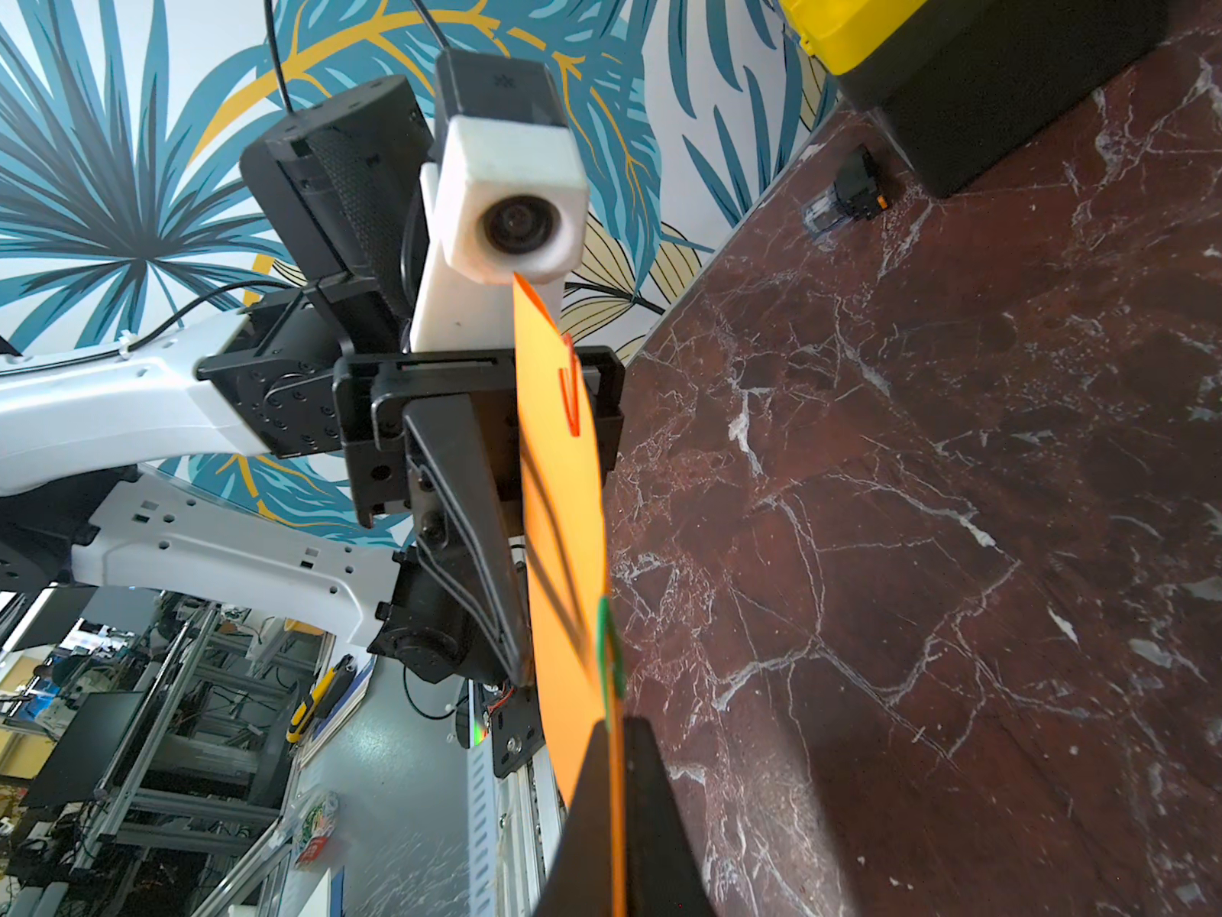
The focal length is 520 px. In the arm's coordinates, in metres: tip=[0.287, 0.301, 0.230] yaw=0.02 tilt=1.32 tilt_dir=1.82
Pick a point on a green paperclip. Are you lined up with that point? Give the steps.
Green paperclip: at (612, 651)
Where the gripper would land if lowered straight down: (978, 881)
Error right in the image ≈ 0.013 m (as if seen from straight overhead; perspective puts the point's pixel left of the landing spot)
Error up in the image ≈ 0.008 m
Image right, in the arm's axes = (cos(yaw), sin(yaw)) = (cos(0.02), sin(0.02)) = (1.000, 0.020)
Image up, in the arm's axes = (-sin(yaw), cos(yaw)) = (-0.020, 1.000)
Move = error right · image right + error up · image up = 0.013 · (1.000, 0.020) + 0.008 · (-0.020, 1.000) = (0.013, 0.008) m
New position = tip + move = (0.287, 0.301) + (0.013, 0.008) = (0.300, 0.309) m
Distance to move = √(0.013² + 0.008²) = 0.015 m
Lined up (within 0.02 m)? 0.015 < 0.02, so yes
